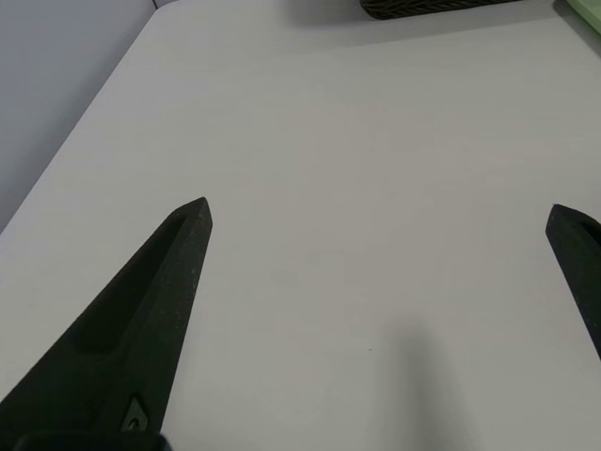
estimated 3D distance, the spot at (144, 236) to the spot at (542, 123) (cm) ... 25.5
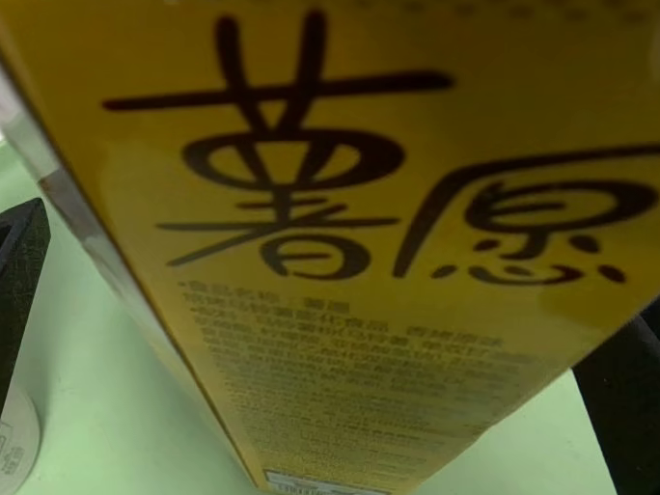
estimated 3D distance, the spot at (636, 472) to the spot at (24, 181) (cm) ... 23.5
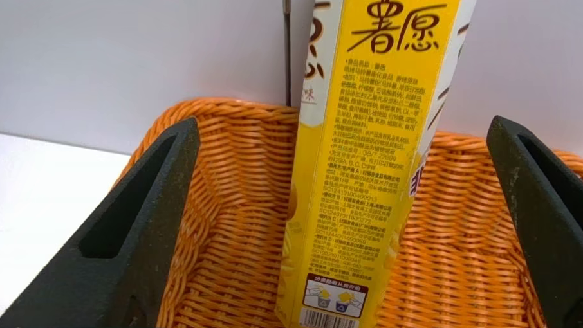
estimated 3D distance, the spot at (86, 206) to the spot at (222, 71) (cm) ... 16.7
